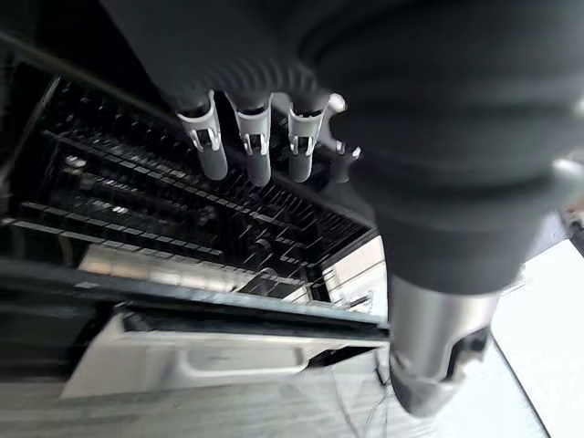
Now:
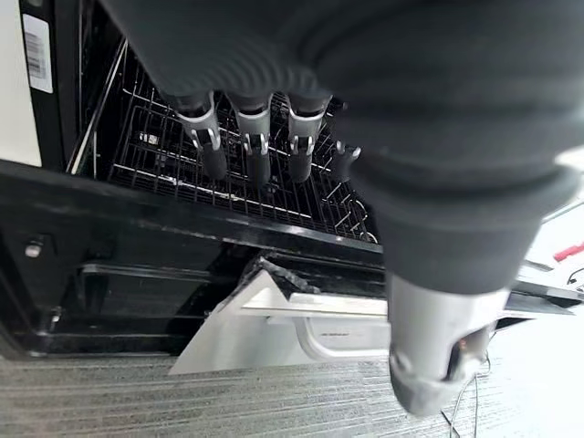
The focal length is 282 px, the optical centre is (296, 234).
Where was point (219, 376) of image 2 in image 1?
[132, 403]
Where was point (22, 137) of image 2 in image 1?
out of view
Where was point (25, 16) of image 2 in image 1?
out of view
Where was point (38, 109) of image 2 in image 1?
out of view
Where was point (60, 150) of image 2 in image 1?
out of view
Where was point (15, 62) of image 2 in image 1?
out of view
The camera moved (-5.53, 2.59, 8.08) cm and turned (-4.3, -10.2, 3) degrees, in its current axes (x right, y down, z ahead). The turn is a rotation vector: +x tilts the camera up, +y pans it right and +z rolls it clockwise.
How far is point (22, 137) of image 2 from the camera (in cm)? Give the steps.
In image 1: out of view, so can't triangulate
Depth by eye ≈ 27.8 cm
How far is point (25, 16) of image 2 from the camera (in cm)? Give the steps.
In image 1: out of view, so can't triangulate
Depth by eye ≈ 19.4 cm
